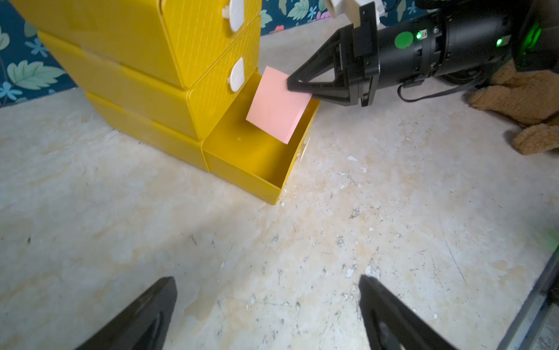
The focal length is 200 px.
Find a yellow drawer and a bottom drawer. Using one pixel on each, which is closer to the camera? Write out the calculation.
Yellow drawer: pixel (167, 38), depth ~ 15.2 cm
Bottom drawer: pixel (152, 133), depth ~ 28.5 cm
Comparison: 15.2 < 28.5
Answer: yellow drawer
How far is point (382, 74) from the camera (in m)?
0.20
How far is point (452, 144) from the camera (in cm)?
42.5
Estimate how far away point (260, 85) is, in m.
0.26
